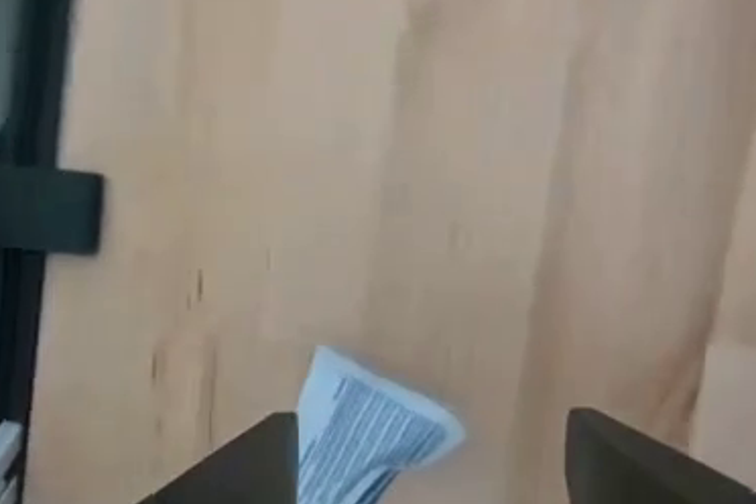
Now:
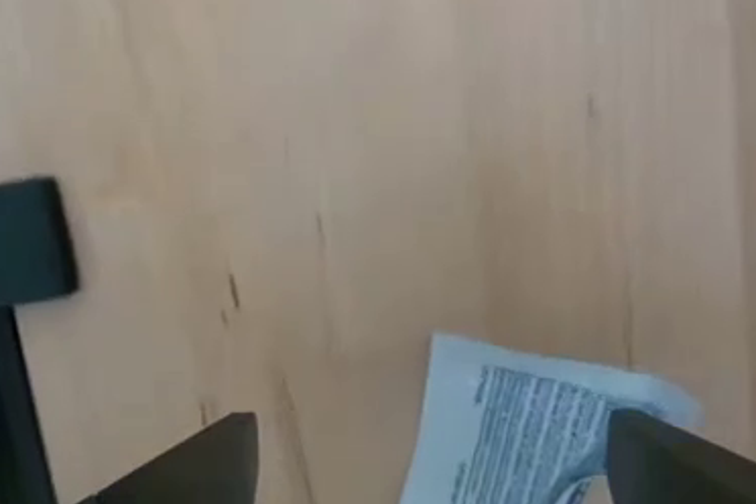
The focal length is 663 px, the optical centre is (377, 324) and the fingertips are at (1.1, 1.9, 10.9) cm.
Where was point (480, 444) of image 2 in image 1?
[329, 427]
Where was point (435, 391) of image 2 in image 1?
[311, 385]
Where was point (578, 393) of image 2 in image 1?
[397, 407]
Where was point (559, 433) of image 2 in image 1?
[379, 431]
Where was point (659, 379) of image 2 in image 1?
[449, 412]
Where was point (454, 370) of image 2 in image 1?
[325, 373]
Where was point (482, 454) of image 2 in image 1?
[328, 434]
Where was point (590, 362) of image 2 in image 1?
[411, 390]
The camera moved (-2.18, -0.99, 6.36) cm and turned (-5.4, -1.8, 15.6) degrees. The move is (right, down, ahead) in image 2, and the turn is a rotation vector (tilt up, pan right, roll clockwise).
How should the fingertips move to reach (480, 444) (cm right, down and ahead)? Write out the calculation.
Same point in image 1: (329, 427)
Lens distortion: small
Corrected for the turn = (329, 427) rotated by (5.4, 1.8, -15.6) degrees = (371, 371)
Parallax in x = 371 − 480 = -109 px
Pixels from centre = 371 − 377 = -6 px
Depth = (focal length × move right − pixels from centre × move ahead) ÷ parallax = (663 × (-2.18) − (-6) × 6.36) ÷ (-109) = (-1445.34 − (-38.16)) ÷ (-109) = -1407.18 ÷ (-109) = 12.9 cm
Right of the camera = (x − centre x) × depth ÷ focal length = (480 − 377) × 12.9 ÷ 663 = 2.0 cm
Down from the camera = (y − centre y) × depth ÷ focal length = (444 − 324) × 12.9 ÷ 663 = 2.3 cm
Offset = (right, down, depth) − fingertips = (2.0, 2.3, 12.9) − (1.1, 1.9, 10.9) = (0.9, 0.4, 2.0) cm
Would closing now pinch that exact spot? no
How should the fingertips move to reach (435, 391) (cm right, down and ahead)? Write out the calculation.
Same point in image 1: (311, 385)
Lens distortion: small
Corrected for the turn = (311, 385) rotated by (5.4, 1.8, -15.6) degrees = (342, 336)
Parallax in x = 342 − 435 = -93 px
Pixels from centre = 342 − 377 = -35 px
Depth = (focal length × move right − pixels from centre × move ahead) ÷ parallax = (663 × (-2.18) − (-35) × 6.36) ÷ (-93) = (-1445.34 − (-222.6)) ÷ (-93) = -1222.74 ÷ (-93) = 13.1 cm
Right of the camera = (x − centre x) × depth ÷ focal length = (435 − 377) × 13.1 ÷ 663 = 1.1 cm
Down from the camera = (y − centre y) × depth ÷ focal length = (391 − 324) × 13.1 ÷ 663 = 1.3 cm
Offset = (right, down, depth) − fingertips = (1.1, 1.3, 13.1) − (1.1, 1.9, 10.9) = (0.0, -0.6, 2.2) cm
Would closing now pinch that exact spot? no
